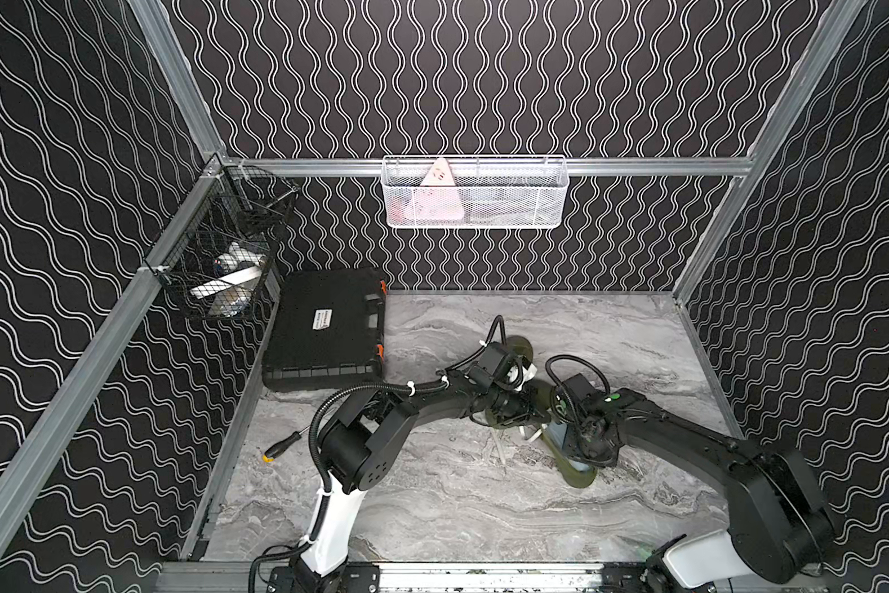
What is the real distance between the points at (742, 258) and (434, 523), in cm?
93.2
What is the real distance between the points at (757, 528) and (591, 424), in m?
0.242
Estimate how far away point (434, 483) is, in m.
0.884
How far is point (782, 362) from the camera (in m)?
0.864
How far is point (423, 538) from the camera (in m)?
0.819
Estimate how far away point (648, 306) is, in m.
1.206
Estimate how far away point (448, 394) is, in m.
0.675
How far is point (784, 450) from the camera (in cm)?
46.6
